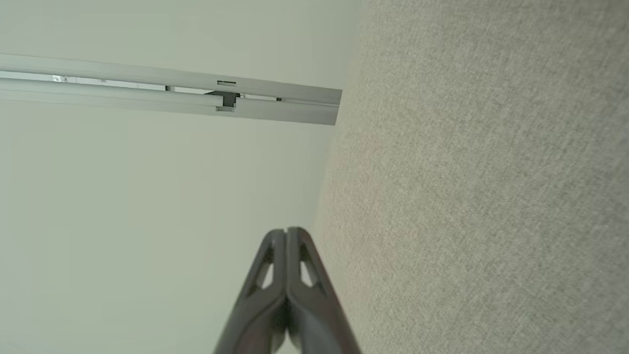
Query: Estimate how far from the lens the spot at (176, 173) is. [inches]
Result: 30.5 in
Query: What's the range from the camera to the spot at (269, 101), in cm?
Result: 75.6 cm
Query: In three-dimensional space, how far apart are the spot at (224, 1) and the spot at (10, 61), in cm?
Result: 38.6 cm
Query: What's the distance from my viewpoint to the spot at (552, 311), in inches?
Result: 6.0 in
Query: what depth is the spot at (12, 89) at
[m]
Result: 0.616 m
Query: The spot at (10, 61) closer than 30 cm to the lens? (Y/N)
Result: N
